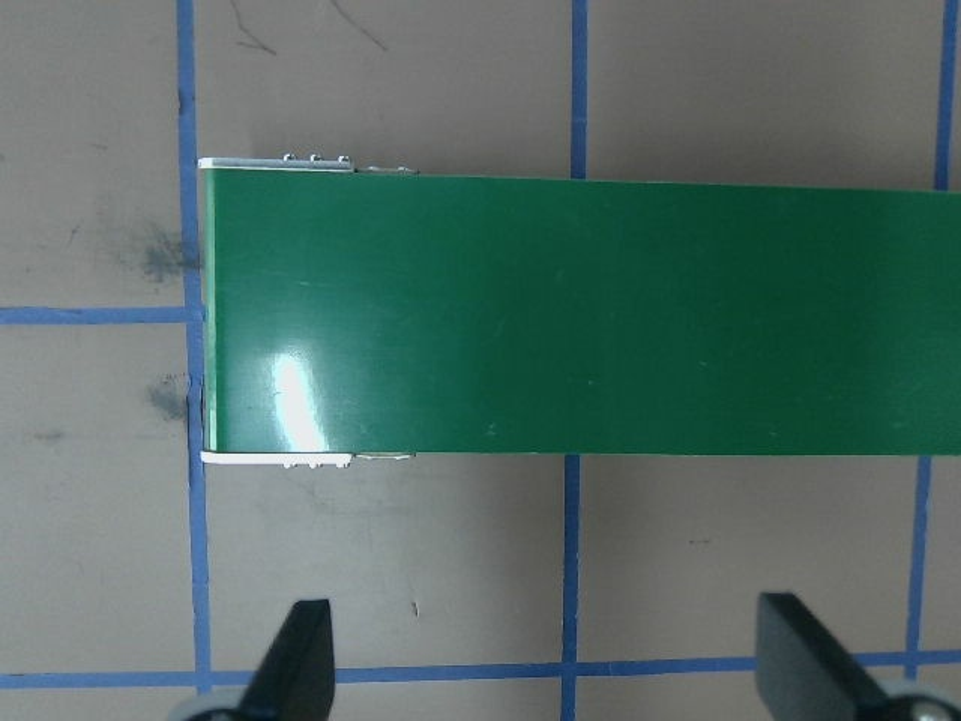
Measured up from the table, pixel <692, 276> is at 69 millimeters.
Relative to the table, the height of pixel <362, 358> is 70 millimeters.
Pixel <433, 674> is 0 millimeters above the table.
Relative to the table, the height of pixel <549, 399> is 71 millimeters.
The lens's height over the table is 447 millimeters.
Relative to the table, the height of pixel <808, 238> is 68 millimeters.
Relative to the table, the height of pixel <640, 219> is 69 millimeters.
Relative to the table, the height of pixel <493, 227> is 69 millimeters.
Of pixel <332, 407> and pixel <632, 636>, pixel <332, 407> is higher.
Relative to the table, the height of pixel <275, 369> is 71 millimeters.
